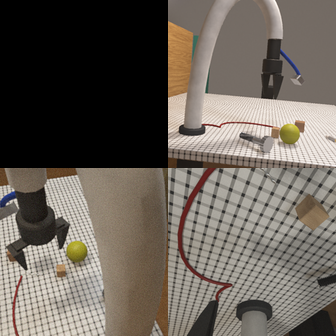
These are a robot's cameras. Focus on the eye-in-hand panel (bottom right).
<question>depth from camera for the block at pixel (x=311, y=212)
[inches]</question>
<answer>The camera is 7.1 inches from the block at pixel (x=311, y=212).</answer>
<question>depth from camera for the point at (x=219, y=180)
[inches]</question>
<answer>The camera is 7.5 inches from the point at (x=219, y=180).</answer>
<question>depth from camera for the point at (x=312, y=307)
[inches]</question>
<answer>The camera is 15.6 inches from the point at (x=312, y=307).</answer>
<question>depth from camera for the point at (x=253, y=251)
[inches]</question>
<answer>The camera is 10.6 inches from the point at (x=253, y=251).</answer>
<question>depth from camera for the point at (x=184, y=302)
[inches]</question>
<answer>The camera is 15.2 inches from the point at (x=184, y=302).</answer>
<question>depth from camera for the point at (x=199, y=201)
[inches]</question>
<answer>The camera is 8.2 inches from the point at (x=199, y=201).</answer>
